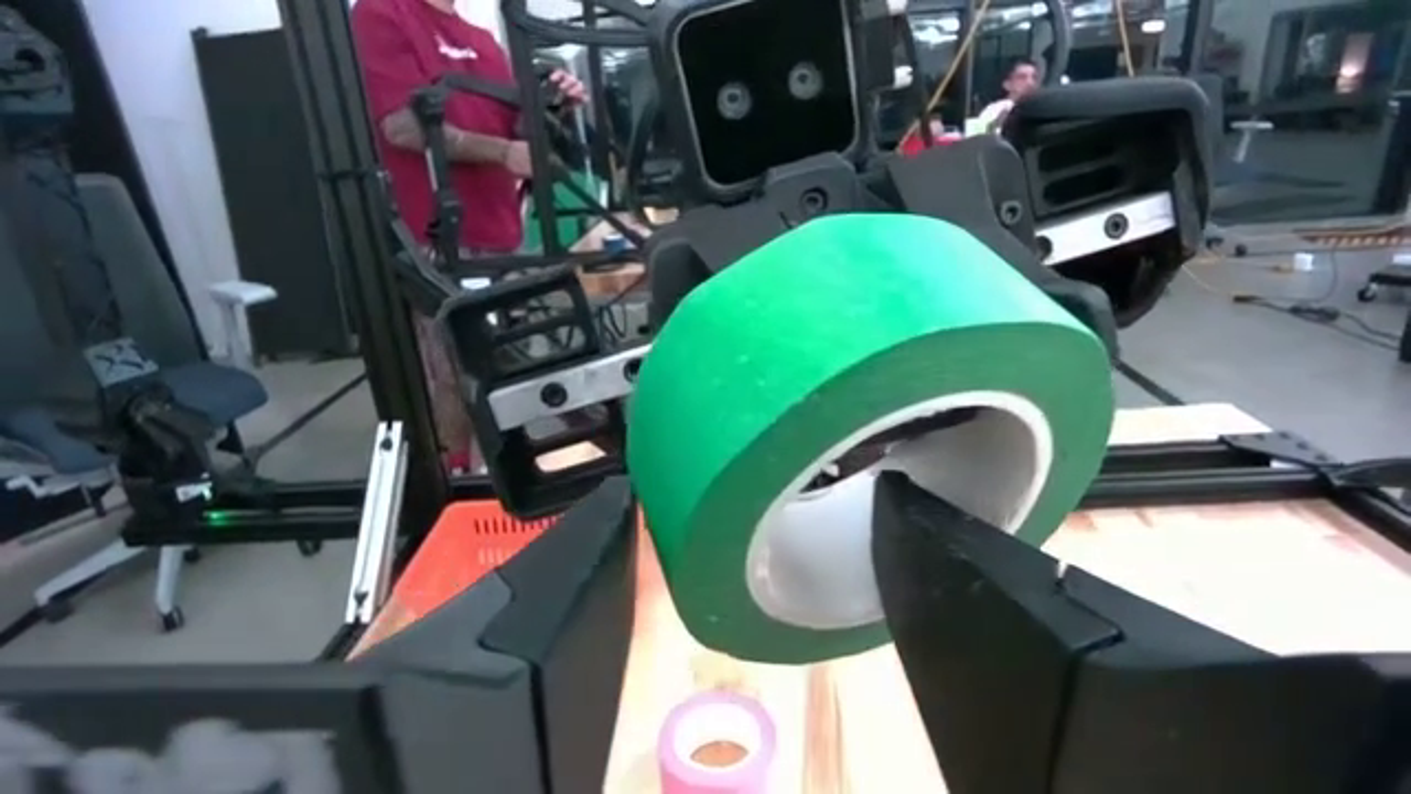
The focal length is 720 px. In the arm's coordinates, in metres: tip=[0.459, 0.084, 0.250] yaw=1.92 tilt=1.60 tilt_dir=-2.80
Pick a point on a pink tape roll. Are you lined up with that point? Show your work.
Pink tape roll: at (722, 717)
Going straight down, the gripper lands at: (774, 563)
Gap right in the image ≈ -0.026 m
Gap up in the image ≈ 0.201 m (measured parallel to the ground, though from here the point appears below the landing spot)
Image right, in the arm's axes = (cos(yaw), sin(yaw)) = (cos(1.92), sin(1.92)) = (-0.342, 0.940)
Image up, in the arm's axes = (-sin(yaw), cos(yaw)) = (-0.940, -0.342)
Move = gap right · image right + gap up · image up = -0.026 · (-0.342, 0.940) + 0.201 · (-0.940, -0.342) = (-0.180, -0.093) m
New position = tip + move = (0.459, 0.084) + (-0.180, -0.093) = (0.279, -0.009) m
Length of the move = √((-0.180)² + (-0.093)²) = 0.203 m
Lined up (within 0.02 m)? 0.203 ≥ 0.02, so no
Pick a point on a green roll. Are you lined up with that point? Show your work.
Green roll: at (869, 327)
Going straight down, the gripper lands at: (774, 563)
Gap right in the image ≈ 0.013 m
Gap up in the image ≈ -0.017 m (measured parallel to the ground, though from here the point appears above the landing spot)
Image right, in the arm's axes = (cos(yaw), sin(yaw)) = (cos(1.92), sin(1.92)) = (-0.342, 0.940)
Image up, in the arm's axes = (-sin(yaw), cos(yaw)) = (-0.940, -0.342)
Move = gap right · image right + gap up · image up = 0.013 · (-0.342, 0.940) + (-0.017) · (-0.940, -0.342) = (0.012, 0.018) m
New position = tip + move = (0.459, 0.084) + (0.012, 0.018) = (0.471, 0.102) m
Length of the move = √(0.012² + 0.018²) = 0.022 m
Lined up (within 0.02 m)? 0.022 ≥ 0.02, so no
